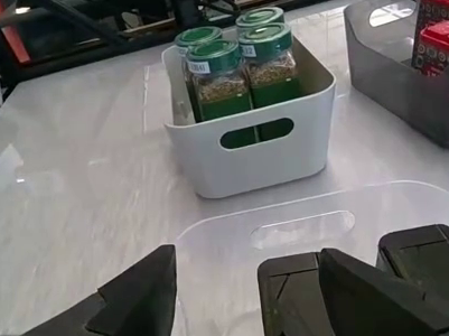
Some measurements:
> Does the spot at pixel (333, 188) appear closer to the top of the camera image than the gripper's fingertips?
Yes.
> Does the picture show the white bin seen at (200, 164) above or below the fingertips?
In the picture, the white bin seen at (200, 164) is above the fingertips.
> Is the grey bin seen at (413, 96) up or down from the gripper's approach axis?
The gripper should go up.
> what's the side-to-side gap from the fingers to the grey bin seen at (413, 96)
About 17 centimetres right, I think.
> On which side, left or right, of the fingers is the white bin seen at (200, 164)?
Should be left.
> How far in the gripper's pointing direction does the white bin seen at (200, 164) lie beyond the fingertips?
Around 20 centimetres forward.
